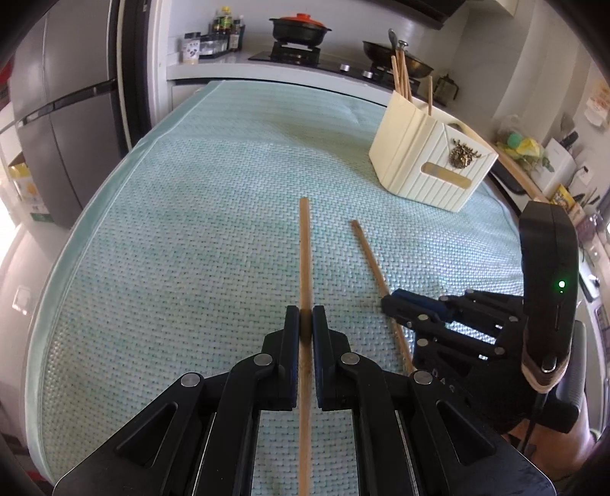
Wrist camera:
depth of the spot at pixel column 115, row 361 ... 0.117 m
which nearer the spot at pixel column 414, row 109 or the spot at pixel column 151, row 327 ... the spot at pixel column 151, row 327
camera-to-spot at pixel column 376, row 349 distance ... 0.169 m
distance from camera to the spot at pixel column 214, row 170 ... 0.262 m
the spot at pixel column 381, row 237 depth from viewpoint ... 0.249 m
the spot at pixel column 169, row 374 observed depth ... 0.127 m
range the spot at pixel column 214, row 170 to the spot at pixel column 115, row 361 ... 0.233 m
